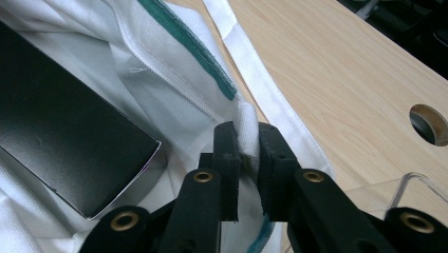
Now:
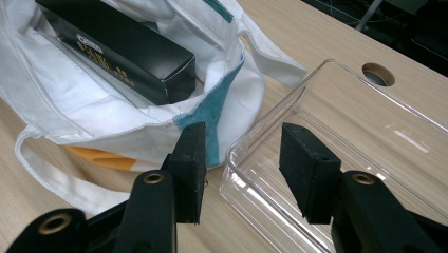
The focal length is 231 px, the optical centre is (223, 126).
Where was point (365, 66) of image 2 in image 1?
[411, 109]
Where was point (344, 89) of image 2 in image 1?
[387, 151]
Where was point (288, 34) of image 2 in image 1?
[312, 52]
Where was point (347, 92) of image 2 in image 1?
[390, 156]
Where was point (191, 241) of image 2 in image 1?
out of view
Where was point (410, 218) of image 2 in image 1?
on the gripper
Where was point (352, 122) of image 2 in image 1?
hidden
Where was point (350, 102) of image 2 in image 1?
[395, 176]
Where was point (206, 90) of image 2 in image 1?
hidden
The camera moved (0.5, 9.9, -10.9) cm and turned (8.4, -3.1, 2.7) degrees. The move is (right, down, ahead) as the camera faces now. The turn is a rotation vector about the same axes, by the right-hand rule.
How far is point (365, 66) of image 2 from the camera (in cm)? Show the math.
Match in image 1: (411, 109)
Lens distortion: small
Corrected for the turn = (411, 109) rotated by (-8.4, 3.1, -2.7) degrees = (432, 133)
Parallax in x = 432 - 365 = 67 px
Pixels from centre = 432 - 223 = 209 px
Depth = (focal length × move right - pixels from centre × move ahead) / parallax = (231 × 0.5 - 209 × (-10.9)) / 67 = (115.5 - (-2278.1)) / 67 = 2393.6 / 67 = 35.7 cm
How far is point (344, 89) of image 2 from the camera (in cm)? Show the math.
Match in image 1: (387, 151)
Lens distortion: small
Corrected for the turn = (387, 151) rotated by (-8.4, 3.1, -2.7) degrees = (413, 179)
Parallax in y = 179 - 89 = 90 px
Pixels from centre = 179 - 126 = 53 px
Depth = (focal length × move down - pixels from centre × move ahead) / parallax = (231 × 9.9 - 53 × (-10.9)) / 90 = (2286.9 - (-577.7)) / 90 = 2864.6 / 90 = 31.8 cm
